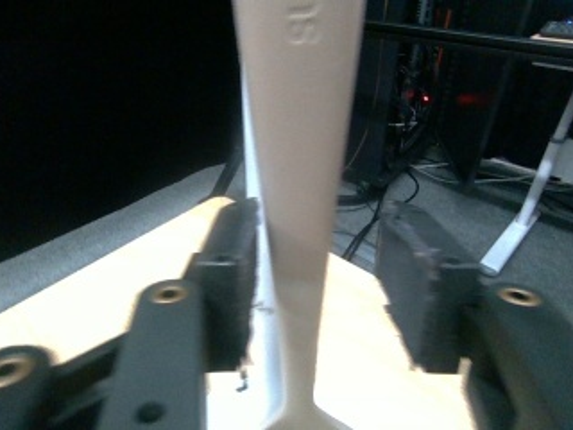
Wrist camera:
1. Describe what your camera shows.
A long beige object stands between two black gripper jaws above a pale wooden surface, with grey carpet, cables and dark equipment in the background.
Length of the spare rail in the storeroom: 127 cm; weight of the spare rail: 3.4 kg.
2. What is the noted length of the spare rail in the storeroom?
127 cm
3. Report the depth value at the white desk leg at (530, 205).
Approximately 1.44 m
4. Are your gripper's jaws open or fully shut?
Open
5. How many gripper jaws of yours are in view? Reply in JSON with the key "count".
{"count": 2}
